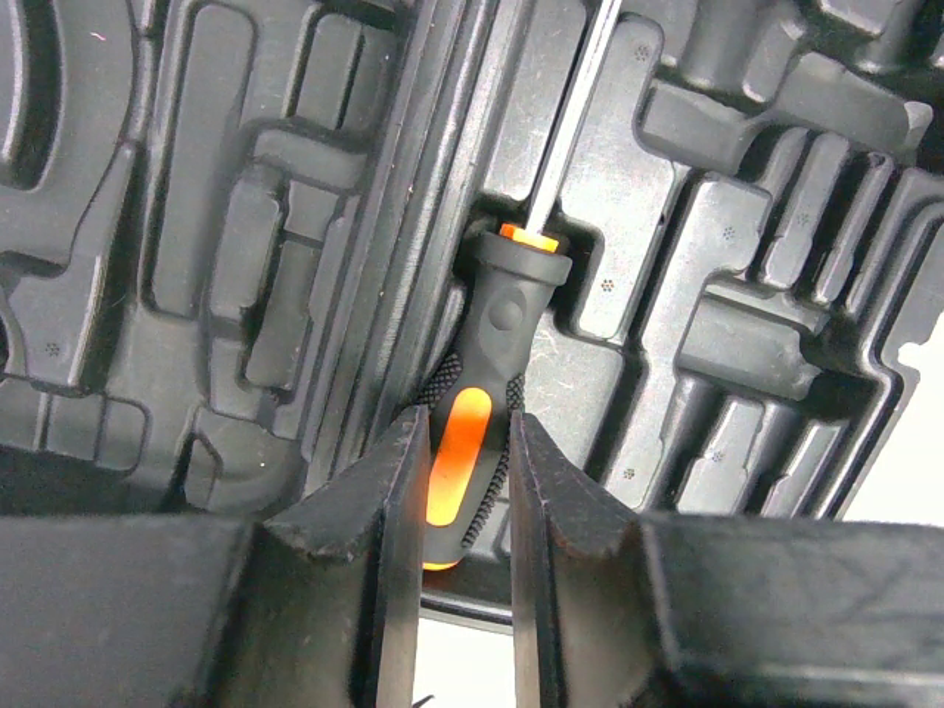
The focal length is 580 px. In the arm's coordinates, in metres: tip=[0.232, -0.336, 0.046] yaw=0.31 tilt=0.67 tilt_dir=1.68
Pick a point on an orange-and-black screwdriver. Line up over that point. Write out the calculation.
Orange-and-black screwdriver: at (474, 391)
Where the gripper would land: (464, 422)
Offset right in the image ≈ 0.002 m
Offset up in the image ≈ 0.010 m
Image right, in the arm's axes = (cos(yaw), sin(yaw)) = (cos(0.31), sin(0.31)) = (0.952, 0.305)
Image up, in the arm's axes = (-sin(yaw), cos(yaw)) = (-0.305, 0.952)
Move = offset right * image right + offset up * image up = 0.002 * (0.952, 0.305) + 0.010 * (-0.305, 0.952) = (-0.001, 0.010) m
New position = tip + move = (0.232, -0.336) + (-0.001, 0.010) = (0.231, -0.326) m
Distance to move = sqrt((-0.001)^2 + 0.010^2) = 0.010 m
Lined up to begin with (within 0.02 m)? 0.010 < 0.02, so yes
